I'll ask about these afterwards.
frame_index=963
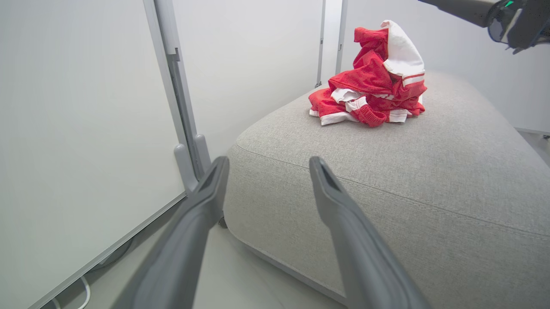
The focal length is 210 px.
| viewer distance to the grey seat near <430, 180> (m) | 0.267 |
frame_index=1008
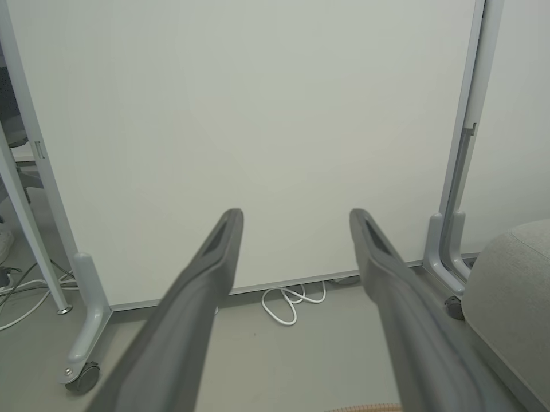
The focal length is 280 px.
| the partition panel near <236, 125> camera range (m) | 0.631 |
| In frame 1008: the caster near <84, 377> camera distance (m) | 0.640 |
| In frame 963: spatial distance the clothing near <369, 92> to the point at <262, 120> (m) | 0.236 |
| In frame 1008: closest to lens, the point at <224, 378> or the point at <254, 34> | point at <254, 34> |
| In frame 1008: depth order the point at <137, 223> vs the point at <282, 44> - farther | point at <137, 223> |
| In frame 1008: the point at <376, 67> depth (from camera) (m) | 0.608 |
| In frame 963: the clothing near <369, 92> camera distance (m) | 0.372 |
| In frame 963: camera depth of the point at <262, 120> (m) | 0.495 |
